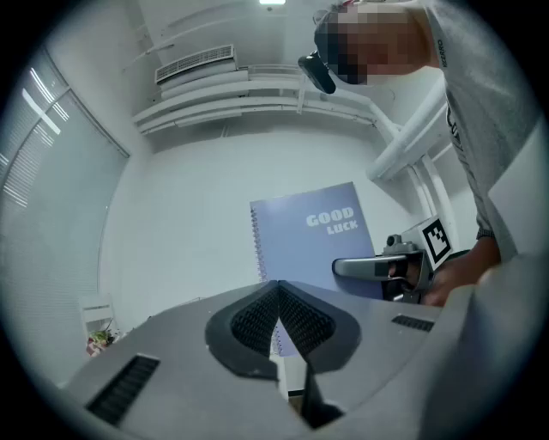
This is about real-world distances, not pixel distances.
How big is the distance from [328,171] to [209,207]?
117.2 cm

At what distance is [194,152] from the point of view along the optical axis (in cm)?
130.5

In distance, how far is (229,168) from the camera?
1200 millimetres

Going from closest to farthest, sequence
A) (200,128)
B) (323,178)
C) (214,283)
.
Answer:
(214,283) < (323,178) < (200,128)

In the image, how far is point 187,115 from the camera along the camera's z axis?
3.508ft

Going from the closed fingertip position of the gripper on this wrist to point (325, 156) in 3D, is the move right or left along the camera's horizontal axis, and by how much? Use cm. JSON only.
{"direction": "right", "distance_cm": 54.1}

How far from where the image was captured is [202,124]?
5.020ft

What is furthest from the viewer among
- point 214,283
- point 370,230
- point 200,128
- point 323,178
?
point 200,128

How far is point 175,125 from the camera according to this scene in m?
1.55

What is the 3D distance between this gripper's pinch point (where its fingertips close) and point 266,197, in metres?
1.01

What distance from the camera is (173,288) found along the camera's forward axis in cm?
78.9

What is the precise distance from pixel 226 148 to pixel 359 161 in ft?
5.01

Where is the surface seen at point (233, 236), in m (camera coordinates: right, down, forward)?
(-0.313, 0.151, 0.967)

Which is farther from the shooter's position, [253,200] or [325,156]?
[325,156]

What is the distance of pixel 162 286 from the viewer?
782mm

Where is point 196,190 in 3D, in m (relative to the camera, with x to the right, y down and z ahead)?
(-0.747, -0.256, 1.113)

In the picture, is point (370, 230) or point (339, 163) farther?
point (339, 163)

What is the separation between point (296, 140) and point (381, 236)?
132.6 cm

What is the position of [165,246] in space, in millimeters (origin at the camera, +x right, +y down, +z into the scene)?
(-929, 249, 907)

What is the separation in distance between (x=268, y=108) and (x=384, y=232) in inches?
67.28

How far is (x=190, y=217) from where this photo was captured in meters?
1.01

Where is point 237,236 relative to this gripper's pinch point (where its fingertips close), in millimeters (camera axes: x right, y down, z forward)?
(-294, 97, 858)

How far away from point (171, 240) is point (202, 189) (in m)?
0.53

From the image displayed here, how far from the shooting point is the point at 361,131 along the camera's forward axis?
58.47 inches

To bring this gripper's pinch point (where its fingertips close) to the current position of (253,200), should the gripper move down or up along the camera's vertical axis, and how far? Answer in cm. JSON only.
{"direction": "up", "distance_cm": 19.4}

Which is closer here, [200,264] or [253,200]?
[200,264]

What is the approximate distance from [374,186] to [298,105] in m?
1.19
